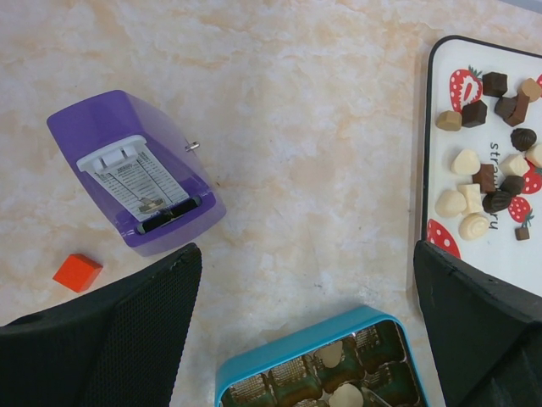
### To grasp the small orange cube at x=78, y=271, what opening width is needed, in centimetres? Roughly is fine.
3 cm

### Estimate how far from the lens the purple gadget at x=133, y=160 is.
[A] 19 cm
[B] 11 cm
[A] 19 cm

